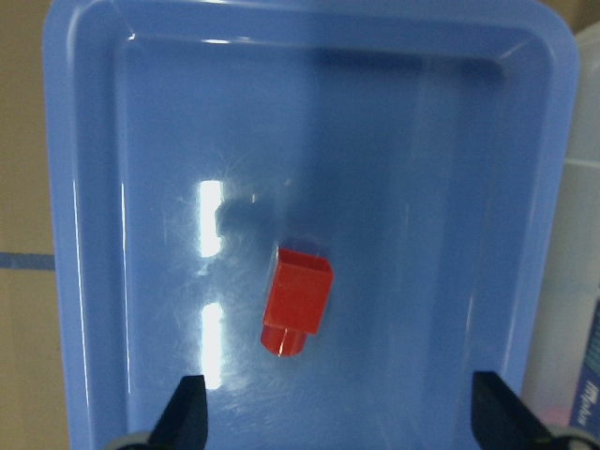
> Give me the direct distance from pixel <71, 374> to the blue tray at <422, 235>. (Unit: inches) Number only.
8.3
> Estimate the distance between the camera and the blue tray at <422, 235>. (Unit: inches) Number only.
10.2
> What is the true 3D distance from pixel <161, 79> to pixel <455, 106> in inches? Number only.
6.3
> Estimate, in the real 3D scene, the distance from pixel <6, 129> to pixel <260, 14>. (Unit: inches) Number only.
5.8
